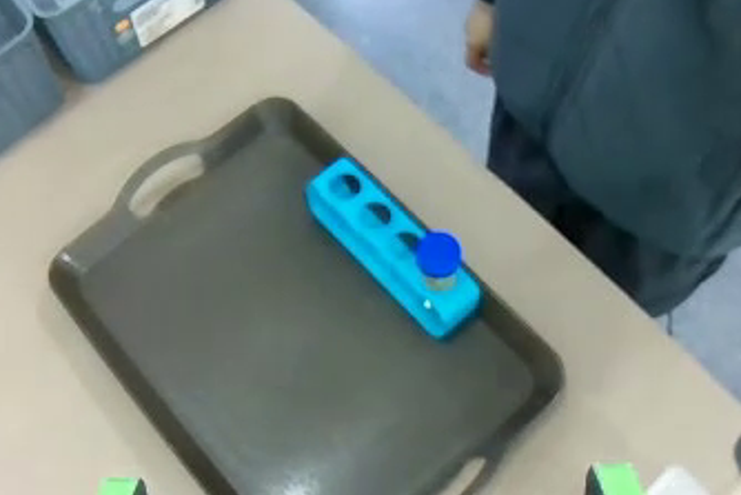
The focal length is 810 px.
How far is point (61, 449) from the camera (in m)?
0.659
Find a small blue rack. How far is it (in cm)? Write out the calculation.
Pixel: (351, 207)
Edges: (319, 173), (465, 319)
Apparent size = √((465 − 319)² + (319 − 173)²) = 206 px
Actual size ≈ 17.6 cm
Distance from the camera = focal length × actual size ÷ apparent size = 810 × 17.6 ÷ 206 = 69.2 cm
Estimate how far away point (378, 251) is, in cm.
65.8
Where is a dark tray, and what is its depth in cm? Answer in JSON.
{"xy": [318, 413], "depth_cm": 65.8}
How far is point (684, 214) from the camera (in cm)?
65.9
